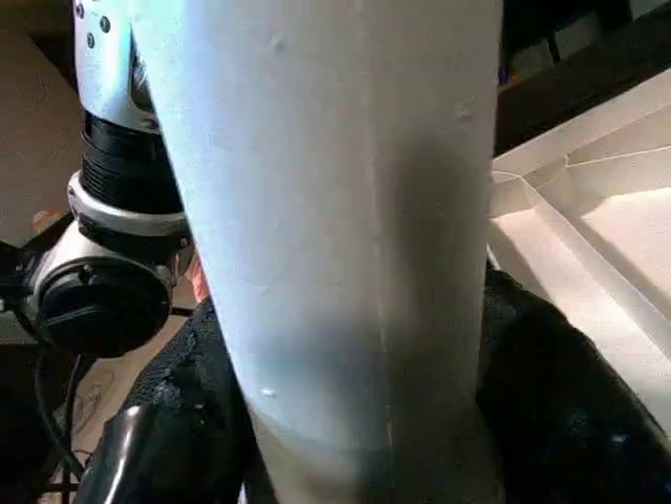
Operator: Estimate how far from the lens the spot at pixel (x=404, y=380) is.
Robot: Around 2.5 in
Operator: Now find how far the leg at pixel (x=346, y=209) is from the spot at pixel (x=409, y=287).
Robot: Around 0.6 in
Operator: Checking: how far is the leg at pixel (x=346, y=209) from my camera right now?
Robot: Around 2.1 in
Operator: Depth to the spot at pixel (x=173, y=229), please.
Robot: Around 8.7 in
